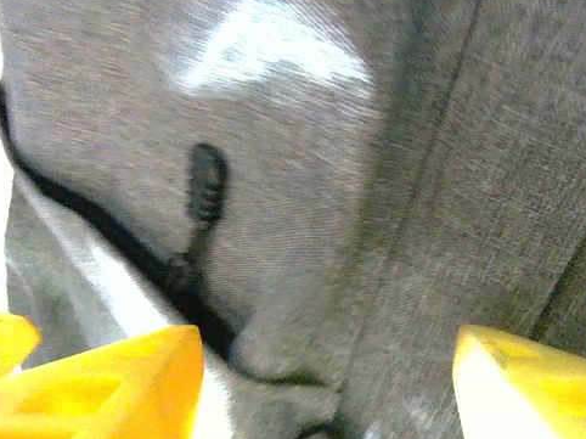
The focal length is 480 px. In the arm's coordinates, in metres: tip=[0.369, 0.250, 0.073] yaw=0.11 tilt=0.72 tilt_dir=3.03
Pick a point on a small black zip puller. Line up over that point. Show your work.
Small black zip puller: at (207, 185)
Spot straight below the gripper: (389, 303)
Gap right in the picture: about -0.050 m
Gap up in the picture: about 0.021 m
Picture right, in the arm's axes = (cos(yaw), sin(yaw)) = (cos(0.11), sin(0.11)) = (0.994, 0.110)
Picture up, in the arm's axes = (-sin(yaw), cos(yaw)) = (-0.110, 0.994)
Move = gap right * picture right + gap up * picture up = -0.050 * (0.994, 0.110) + 0.021 * (-0.110, 0.994) = (-0.052, 0.015) m
New position = tip + move = (0.369, 0.250) + (-0.052, 0.015) = (0.317, 0.265) m
Length of the move = sqrt((-0.052)^2 + 0.015^2) = 0.054 m
Already lined up (within 0.02 m)? 0.054 >= 0.02, so no
